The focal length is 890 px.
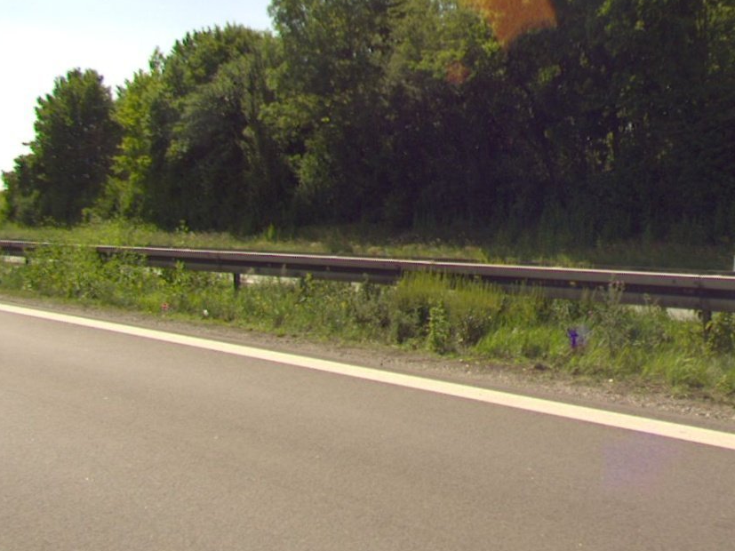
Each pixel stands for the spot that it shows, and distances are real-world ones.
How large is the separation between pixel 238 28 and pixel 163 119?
7581 millimetres

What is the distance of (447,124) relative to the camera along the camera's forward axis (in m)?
41.4

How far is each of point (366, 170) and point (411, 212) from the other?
13.0ft

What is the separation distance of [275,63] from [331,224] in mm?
8684

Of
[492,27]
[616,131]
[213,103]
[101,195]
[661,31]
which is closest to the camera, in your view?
[661,31]

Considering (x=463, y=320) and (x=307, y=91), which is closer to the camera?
(x=463, y=320)

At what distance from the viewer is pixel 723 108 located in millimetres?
30232

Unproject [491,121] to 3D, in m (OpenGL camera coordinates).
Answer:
(5.53, 6.64, -38.85)

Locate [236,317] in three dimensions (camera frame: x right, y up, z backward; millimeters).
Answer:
(-1593, -496, -11642)

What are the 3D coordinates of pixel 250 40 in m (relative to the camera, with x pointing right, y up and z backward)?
(-7.53, 14.88, -58.55)

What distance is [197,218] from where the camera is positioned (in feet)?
187

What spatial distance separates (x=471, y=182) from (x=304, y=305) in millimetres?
28911

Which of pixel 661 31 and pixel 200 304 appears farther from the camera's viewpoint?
pixel 661 31

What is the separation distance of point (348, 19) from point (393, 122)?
7.22 meters

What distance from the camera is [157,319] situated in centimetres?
1230

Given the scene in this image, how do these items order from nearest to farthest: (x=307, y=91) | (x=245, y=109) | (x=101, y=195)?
1. (x=307, y=91)
2. (x=245, y=109)
3. (x=101, y=195)

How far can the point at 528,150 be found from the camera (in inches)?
1512

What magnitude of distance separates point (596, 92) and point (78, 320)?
24.2 metres

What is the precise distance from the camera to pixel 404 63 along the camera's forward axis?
3792 centimetres

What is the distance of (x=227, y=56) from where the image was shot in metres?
57.6

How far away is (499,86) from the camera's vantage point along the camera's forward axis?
1592 inches

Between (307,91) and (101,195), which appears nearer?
(307,91)

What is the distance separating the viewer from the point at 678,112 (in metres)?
31.6
